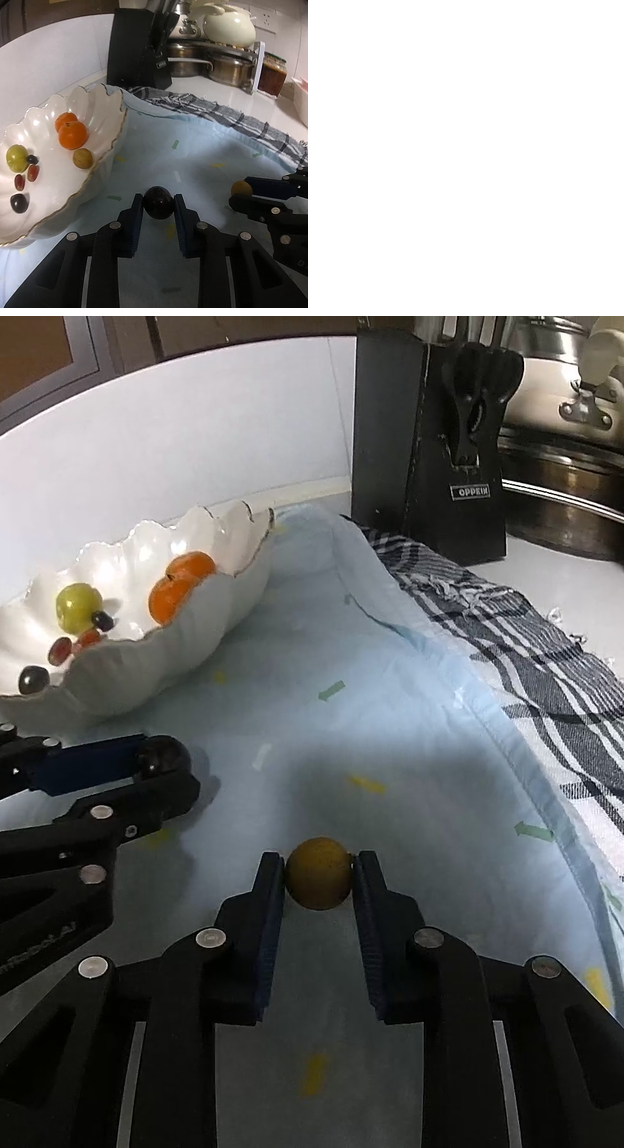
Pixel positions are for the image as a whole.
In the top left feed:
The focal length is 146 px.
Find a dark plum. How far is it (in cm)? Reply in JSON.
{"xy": [157, 203], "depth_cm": 11.0}
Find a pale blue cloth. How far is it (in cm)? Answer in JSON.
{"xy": [183, 151], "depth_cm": 18.4}
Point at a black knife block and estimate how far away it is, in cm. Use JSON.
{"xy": [136, 47], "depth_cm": 23.9}
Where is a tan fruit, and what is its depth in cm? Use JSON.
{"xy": [83, 158], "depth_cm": 16.2}
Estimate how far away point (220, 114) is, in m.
0.25
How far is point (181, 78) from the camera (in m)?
0.41
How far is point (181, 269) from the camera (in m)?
0.10
